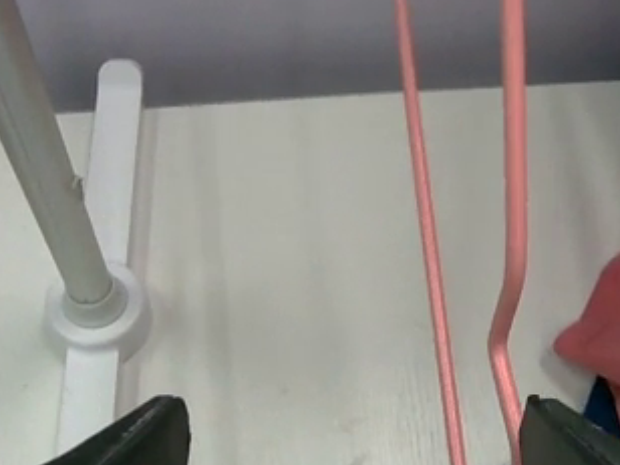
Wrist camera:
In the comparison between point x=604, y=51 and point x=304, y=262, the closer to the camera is point x=304, y=262.
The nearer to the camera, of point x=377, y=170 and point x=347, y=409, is point x=347, y=409.
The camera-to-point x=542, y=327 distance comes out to 48.9 cm.
